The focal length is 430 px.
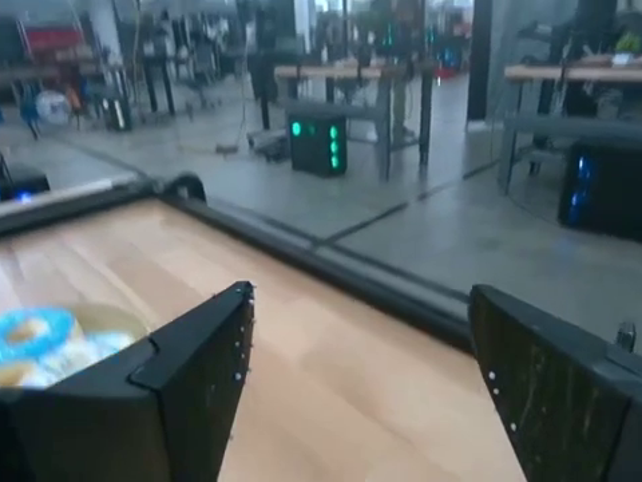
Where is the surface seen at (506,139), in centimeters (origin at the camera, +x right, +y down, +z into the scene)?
(127.9, -69.8, 298.5)

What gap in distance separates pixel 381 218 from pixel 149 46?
387.4 centimetres

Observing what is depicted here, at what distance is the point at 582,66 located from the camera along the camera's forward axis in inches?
94.96

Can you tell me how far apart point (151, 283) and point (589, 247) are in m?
2.375

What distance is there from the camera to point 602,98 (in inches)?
127.47

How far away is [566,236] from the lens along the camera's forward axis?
2377 mm

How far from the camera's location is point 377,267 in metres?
2.184

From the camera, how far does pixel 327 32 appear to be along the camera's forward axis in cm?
334.5

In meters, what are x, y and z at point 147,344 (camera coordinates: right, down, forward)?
(-0.030, 0.018, 0.074)

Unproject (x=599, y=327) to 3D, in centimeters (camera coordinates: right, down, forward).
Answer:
(107.0, 33.1, 165.4)

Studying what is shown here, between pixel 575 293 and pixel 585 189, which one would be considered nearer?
pixel 575 293

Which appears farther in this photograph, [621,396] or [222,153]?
[222,153]

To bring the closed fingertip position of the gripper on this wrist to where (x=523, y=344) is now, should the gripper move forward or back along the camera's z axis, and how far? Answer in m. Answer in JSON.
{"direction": "back", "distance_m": 0.026}

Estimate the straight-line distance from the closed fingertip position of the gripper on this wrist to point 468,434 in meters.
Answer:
0.215

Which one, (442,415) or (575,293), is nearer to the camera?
(442,415)

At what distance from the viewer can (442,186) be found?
10.596ft

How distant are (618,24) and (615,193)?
1.262m

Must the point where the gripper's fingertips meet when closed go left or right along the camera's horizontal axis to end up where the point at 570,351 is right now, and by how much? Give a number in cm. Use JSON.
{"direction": "right", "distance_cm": 3.1}

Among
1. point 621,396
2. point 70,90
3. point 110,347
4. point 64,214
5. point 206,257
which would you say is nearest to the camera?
point 621,396

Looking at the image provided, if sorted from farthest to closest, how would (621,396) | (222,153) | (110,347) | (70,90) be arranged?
(70,90), (222,153), (110,347), (621,396)

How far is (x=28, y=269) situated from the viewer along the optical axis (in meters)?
0.524

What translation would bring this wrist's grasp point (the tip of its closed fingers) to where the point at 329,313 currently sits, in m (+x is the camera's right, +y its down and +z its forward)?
(-0.002, 0.050, 0.300)

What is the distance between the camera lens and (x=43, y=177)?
7.834 ft

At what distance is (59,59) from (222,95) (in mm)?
1804

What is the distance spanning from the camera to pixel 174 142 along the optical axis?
490.5 centimetres

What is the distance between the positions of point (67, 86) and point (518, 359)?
5.920 m

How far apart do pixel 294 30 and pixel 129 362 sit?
432.0 centimetres
